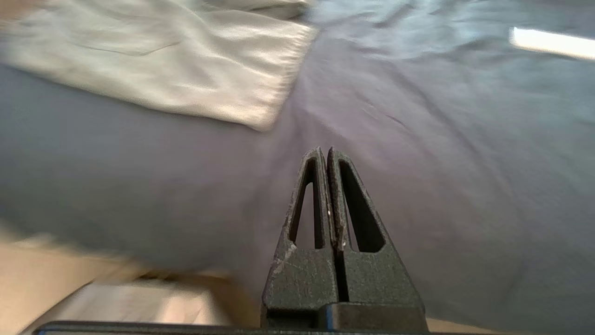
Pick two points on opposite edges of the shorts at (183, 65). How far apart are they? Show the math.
Actual span ≈ 47.7 cm
Endpoints: (11, 65), (299, 65)
Span in pixels = 299 - 11 = 288 px
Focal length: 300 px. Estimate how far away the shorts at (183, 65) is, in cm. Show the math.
Depth = focal length · actual span / span in pixels = 300 · 47.7 / 288 = 49.7 cm
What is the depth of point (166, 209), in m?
0.328
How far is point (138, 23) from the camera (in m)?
0.554
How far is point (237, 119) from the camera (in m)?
0.400
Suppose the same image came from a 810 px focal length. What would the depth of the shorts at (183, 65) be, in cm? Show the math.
Depth = focal length · actual span / span in pixels = 810 · 47.7 / 288 = 134.2 cm
